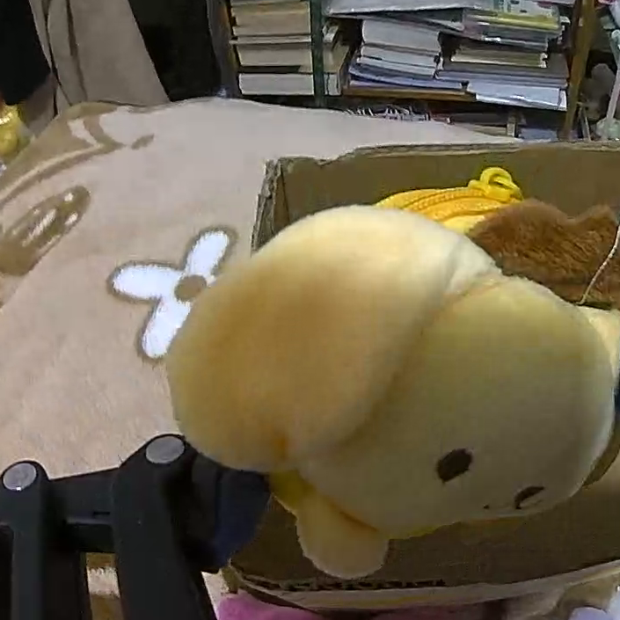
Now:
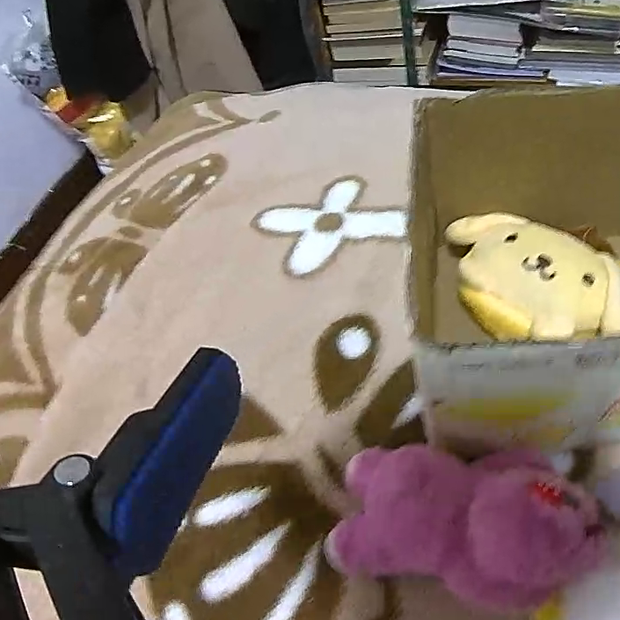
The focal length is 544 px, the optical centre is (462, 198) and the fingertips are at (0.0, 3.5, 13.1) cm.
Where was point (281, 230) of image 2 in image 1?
[137, 295]
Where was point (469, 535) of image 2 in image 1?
out of view
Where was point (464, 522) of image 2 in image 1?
out of view
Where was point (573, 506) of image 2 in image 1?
out of view
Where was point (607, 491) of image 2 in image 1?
out of view
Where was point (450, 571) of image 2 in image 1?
out of view
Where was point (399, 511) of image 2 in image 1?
out of view
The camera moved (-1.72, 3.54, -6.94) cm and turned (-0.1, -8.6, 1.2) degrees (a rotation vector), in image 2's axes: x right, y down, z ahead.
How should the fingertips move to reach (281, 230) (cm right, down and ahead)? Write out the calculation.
Match in image 1: (137, 295)
Lens distortion: too large to triangulate
Estimated depth ≈ 36.3 cm
Right of the camera ≈ -12.6 cm
Down from the camera ≈ 2.2 cm
Offset = (right, down, depth) − fingertips = (-12.6, 2.2, 36.3) − (0.0, 3.5, 13.1) = (-12.6, -1.3, 23.2) cm
Between the fingers? no
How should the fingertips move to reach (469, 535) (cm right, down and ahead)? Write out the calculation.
Match in image 1: out of view, so can't triangulate
Estimated depth ≈ 17.7 cm
Right of the camera ≈ 0.3 cm
Down from the camera ≈ 12.7 cm
Offset = (right, down, depth) − fingertips = (0.3, 12.7, 17.7) − (0.0, 3.5, 13.1) = (0.3, 9.2, 4.6) cm
Between the fingers? no
